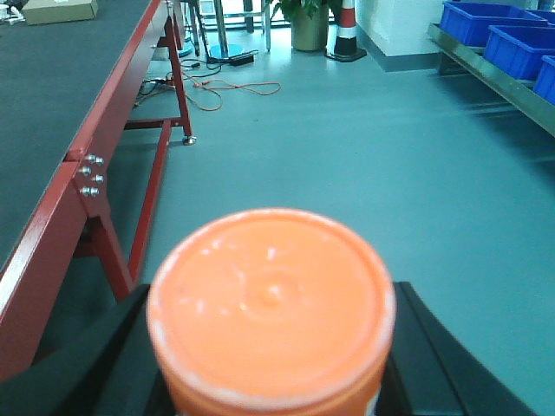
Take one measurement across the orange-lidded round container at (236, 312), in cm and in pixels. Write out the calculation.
Actual span ≈ 4.9 cm
Endpoints: (146, 312), (395, 312)
Span in the image = 395 − 146 = 249 px
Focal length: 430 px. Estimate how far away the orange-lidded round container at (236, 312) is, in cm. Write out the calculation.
Depth = focal length × actual span / span in the image = 430 × 4.9 / 249 = 8.5 cm
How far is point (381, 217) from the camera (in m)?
1.713
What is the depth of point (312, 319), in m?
0.083
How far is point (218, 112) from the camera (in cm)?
238.6
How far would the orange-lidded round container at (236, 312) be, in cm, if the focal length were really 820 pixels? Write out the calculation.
Depth = focal length × actual span / span in the image = 820 × 4.9 / 249 = 16.1 cm
